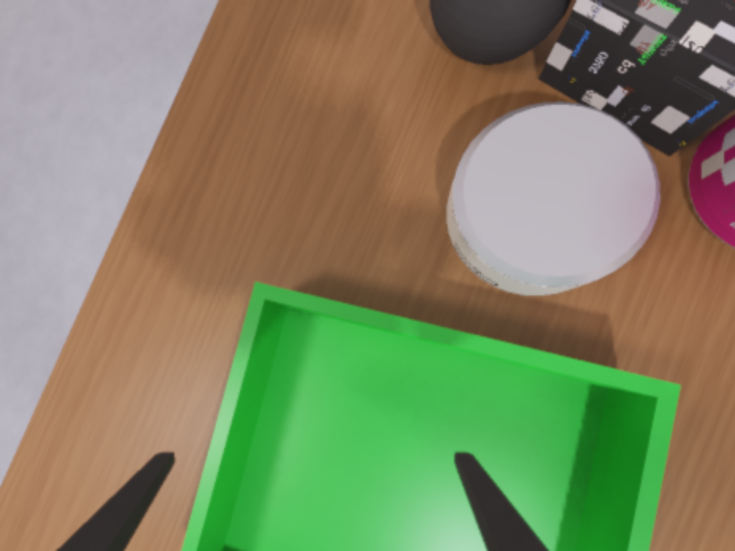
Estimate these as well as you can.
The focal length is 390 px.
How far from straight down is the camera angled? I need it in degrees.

12°.

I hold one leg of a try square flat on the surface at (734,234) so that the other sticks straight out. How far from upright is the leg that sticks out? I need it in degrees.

90°.

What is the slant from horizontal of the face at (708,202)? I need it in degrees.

90°.

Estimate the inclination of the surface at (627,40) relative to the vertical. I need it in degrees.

0°.

